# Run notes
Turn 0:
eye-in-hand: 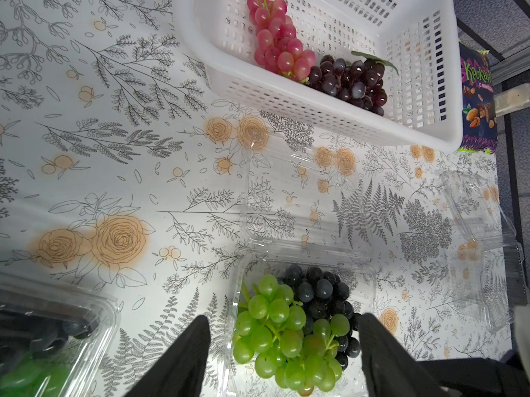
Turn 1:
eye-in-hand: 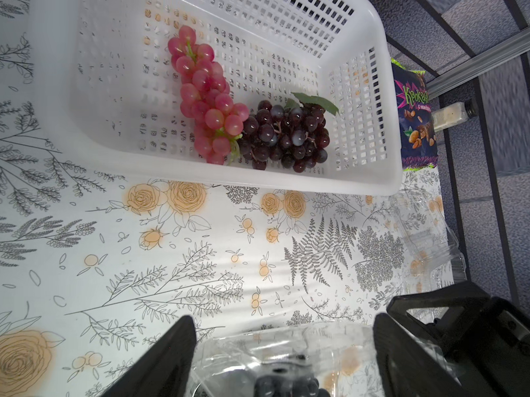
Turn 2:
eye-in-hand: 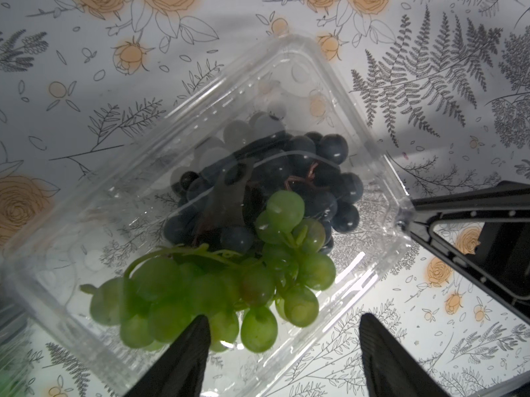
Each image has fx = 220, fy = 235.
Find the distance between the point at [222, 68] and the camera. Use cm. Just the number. 16.2
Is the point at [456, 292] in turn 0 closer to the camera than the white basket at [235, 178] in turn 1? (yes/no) No
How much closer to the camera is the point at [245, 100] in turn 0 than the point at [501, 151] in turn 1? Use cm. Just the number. 25.7
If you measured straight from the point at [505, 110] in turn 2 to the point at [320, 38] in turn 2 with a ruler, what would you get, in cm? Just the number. 19.3
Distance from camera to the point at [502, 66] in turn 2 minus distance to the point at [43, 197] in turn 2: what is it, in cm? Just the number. 3.6
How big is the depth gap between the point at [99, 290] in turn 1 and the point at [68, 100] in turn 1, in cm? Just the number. 7.6
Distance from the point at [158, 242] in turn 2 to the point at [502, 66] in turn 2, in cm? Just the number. 33.2
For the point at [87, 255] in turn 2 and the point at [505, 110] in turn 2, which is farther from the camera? point at [505, 110] in turn 2
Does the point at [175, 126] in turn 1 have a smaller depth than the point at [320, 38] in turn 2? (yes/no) No
